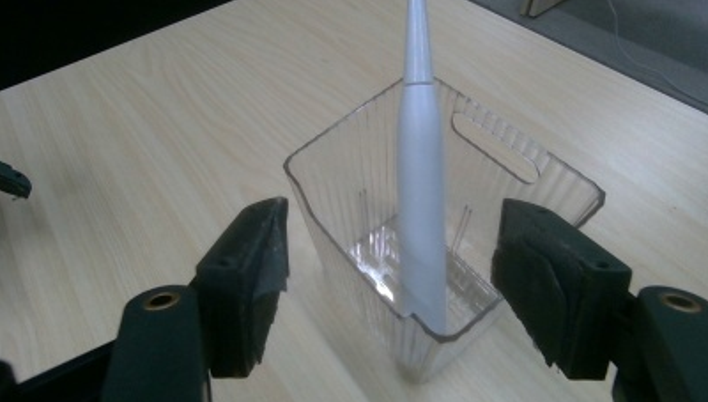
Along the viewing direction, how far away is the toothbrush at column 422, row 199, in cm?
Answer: 19.0 cm.
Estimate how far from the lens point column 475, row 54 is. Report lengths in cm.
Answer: 39.5 cm.
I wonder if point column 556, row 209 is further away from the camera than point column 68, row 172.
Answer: No.
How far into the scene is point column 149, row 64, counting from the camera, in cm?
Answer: 41.5 cm.
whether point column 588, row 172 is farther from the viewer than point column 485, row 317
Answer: Yes.
